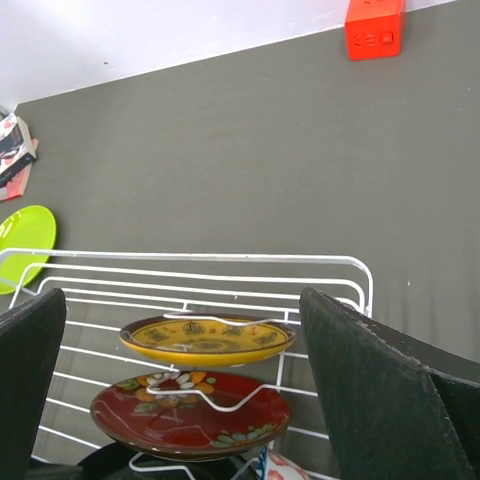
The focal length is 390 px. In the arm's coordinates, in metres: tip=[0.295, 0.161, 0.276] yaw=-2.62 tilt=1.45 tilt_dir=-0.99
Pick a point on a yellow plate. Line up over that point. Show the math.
Yellow plate: at (193, 340)
Spot straight below the gripper: (309, 406)
Error right in the picture ≈ -0.073 m
Error up in the picture ≈ 0.045 m
Picture right, in the arm's axes = (cos(yaw), sin(yaw)) = (cos(-2.62), sin(-2.62)) = (-0.867, -0.498)
Picture up, in the arm's axes = (-sin(yaw), cos(yaw)) = (0.498, -0.867)
Move = error right * picture right + error up * picture up = -0.073 * (-0.867, -0.498) + 0.045 * (0.498, -0.867) = (0.086, -0.003) m
Target = tip + move = (0.295, 0.161) + (0.086, -0.003) = (0.381, 0.158) m
Length of the move = sqrt(0.086^2 + (-0.003)^2) = 0.086 m
Lined up to begin with (within 0.02 m)? 0.086 >= 0.02, so no
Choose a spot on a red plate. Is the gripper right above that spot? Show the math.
Red plate: at (177, 427)
Spot straight below the gripper: (309, 406)
Error right in the picture ≈ -0.072 m
Error up in the picture ≈ -0.025 m
Picture right, in the arm's axes = (cos(yaw), sin(yaw)) = (cos(-2.62), sin(-2.62)) = (-0.867, -0.498)
Picture up, in the arm's axes = (-sin(yaw), cos(yaw)) = (0.498, -0.867)
Move = error right * picture right + error up * picture up = -0.072 * (-0.867, -0.498) + (-0.025) * (0.498, -0.867) = (0.050, 0.058) m
Target = tip + move = (0.295, 0.161) + (0.050, 0.058) = (0.345, 0.219) m
Length of the move = sqrt(0.050^2 + 0.058^2) = 0.077 m
Lined up (within 0.02 m)? 0.077 >= 0.02, so no
